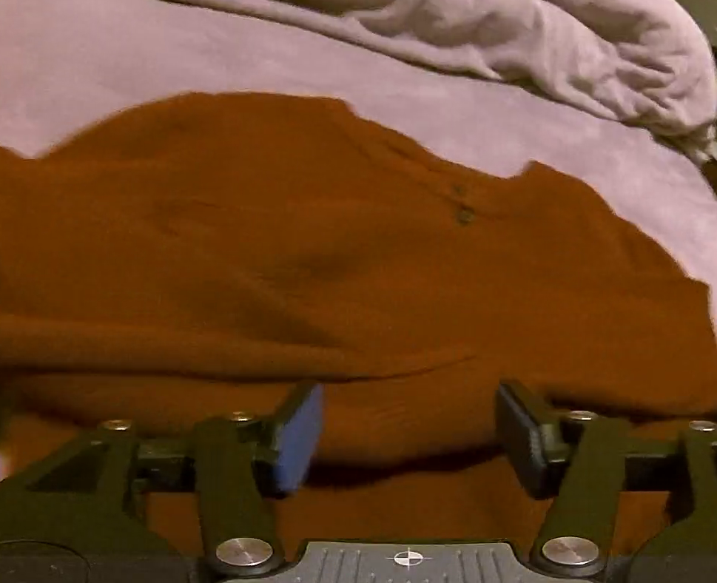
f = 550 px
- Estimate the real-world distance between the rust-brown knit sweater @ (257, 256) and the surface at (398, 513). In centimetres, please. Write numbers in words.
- thirteen centimetres
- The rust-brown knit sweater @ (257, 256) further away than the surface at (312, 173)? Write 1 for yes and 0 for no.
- 0
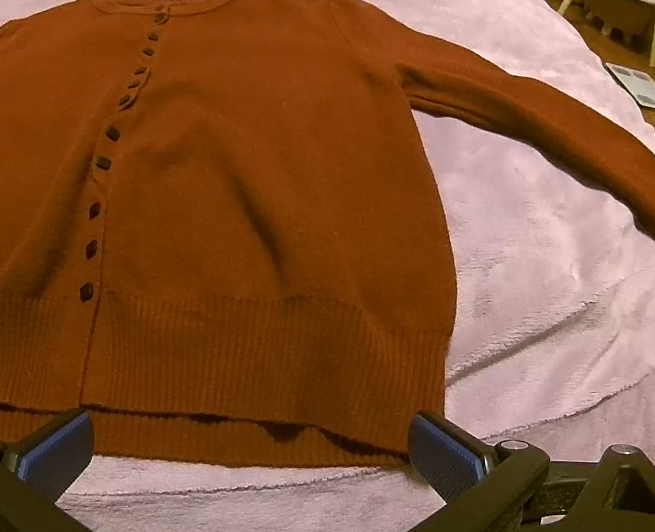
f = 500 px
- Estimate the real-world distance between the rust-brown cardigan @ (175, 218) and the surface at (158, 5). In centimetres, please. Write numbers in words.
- thirty-four centimetres
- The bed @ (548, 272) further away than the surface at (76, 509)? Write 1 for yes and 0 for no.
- 1
